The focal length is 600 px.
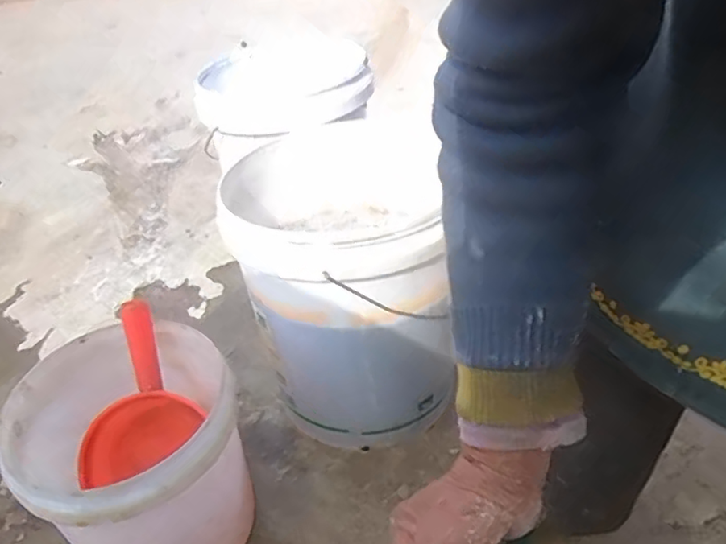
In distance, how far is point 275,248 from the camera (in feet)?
2.07

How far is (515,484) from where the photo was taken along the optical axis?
1.161 feet

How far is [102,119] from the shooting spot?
2126mm

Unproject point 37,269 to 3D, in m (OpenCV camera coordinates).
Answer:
(-0.740, -0.008, 1.297)

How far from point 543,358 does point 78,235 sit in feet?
4.40

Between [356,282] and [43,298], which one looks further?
[43,298]

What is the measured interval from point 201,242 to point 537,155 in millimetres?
1156

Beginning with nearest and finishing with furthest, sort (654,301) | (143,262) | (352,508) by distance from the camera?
(654,301) < (352,508) < (143,262)

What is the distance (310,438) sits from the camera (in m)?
0.86

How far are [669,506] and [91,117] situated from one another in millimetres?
2118

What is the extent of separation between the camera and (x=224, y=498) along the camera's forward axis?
2.216 feet

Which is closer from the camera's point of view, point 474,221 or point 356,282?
point 474,221

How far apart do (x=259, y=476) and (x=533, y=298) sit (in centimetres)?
58.8

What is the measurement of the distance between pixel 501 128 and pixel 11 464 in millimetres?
558

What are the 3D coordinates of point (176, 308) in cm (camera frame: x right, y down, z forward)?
(-37.4, 7.3, 116.3)

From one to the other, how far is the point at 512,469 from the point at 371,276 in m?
0.33

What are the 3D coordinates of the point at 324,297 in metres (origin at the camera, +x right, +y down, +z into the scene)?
(-0.043, 0.029, 0.652)

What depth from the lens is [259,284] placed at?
711 millimetres

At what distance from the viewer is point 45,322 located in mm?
1123

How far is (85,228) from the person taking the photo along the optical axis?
1454 millimetres

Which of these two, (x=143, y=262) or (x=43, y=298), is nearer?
(x=43, y=298)

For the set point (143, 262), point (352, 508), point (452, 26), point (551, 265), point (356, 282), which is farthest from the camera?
point (143, 262)

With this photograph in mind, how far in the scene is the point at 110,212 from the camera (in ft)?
5.06
